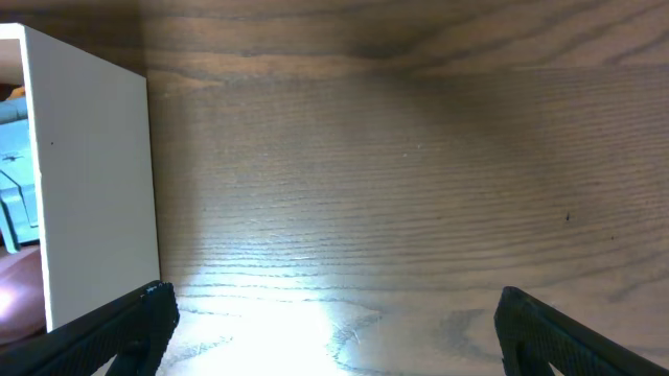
distance from camera to the spot at pixel x=387, y=117 = 25.1 cm
camera proximity the spot at pixel x=15, y=109 vs the spot at pixel x=237, y=108 = the spot at pixel x=15, y=109
distance from camera to the spot at pixel x=342, y=319 = 26.1 cm
the spot at pixel x=107, y=95 depth from viewpoint = 20.4 cm
the spot at pixel x=208, y=120 camera distance = 25.2 cm
the spot at pixel x=598, y=287 z distance from camera = 25.7 cm
